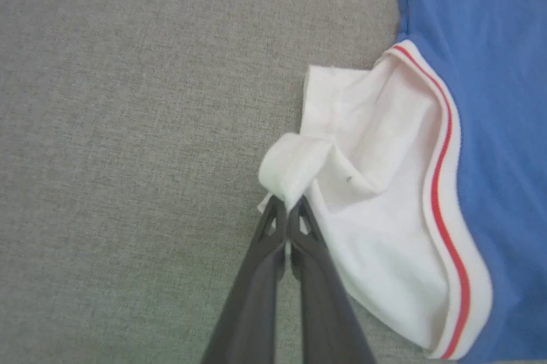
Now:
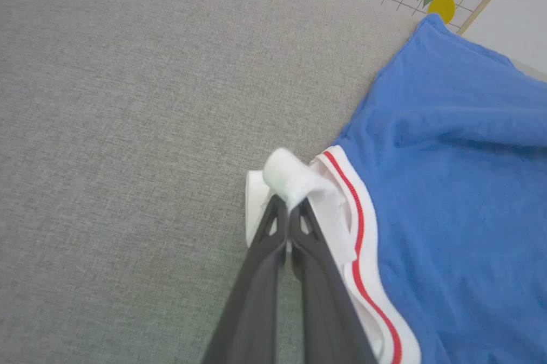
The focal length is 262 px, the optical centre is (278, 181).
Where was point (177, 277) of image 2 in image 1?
[242, 188]
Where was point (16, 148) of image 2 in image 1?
[49, 63]
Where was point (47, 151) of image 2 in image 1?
[82, 63]
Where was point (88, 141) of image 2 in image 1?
[124, 50]
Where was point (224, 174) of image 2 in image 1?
[278, 78]
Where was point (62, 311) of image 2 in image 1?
[127, 226]
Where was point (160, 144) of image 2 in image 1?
[203, 48]
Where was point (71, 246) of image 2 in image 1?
[126, 160]
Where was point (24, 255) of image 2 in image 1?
[78, 173]
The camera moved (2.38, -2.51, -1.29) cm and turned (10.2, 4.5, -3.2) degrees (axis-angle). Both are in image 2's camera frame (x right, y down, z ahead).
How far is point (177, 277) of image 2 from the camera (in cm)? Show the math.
In image 1: (242, 188)
Lens distortion: small
With the camera's turn undone = (242, 188) rotated by (-10.2, -4.5, 3.2) degrees = (218, 233)
Parallax in y = 233 - 277 = -44 px
Pixels from centre = 233 - 181 = 52 px
Depth = (focal length * move down - pixels from centre * move ahead) / parallax = (262 * (-2.51) - 52 * (-1.29)) / (-44) = (-657.62 - (-67.08)) / (-44) = -590.54 / (-44) = 13.4 cm
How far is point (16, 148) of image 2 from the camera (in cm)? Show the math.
In image 1: (49, 63)
Lens distortion: too large to triangulate
Depth ≈ 14.0 cm
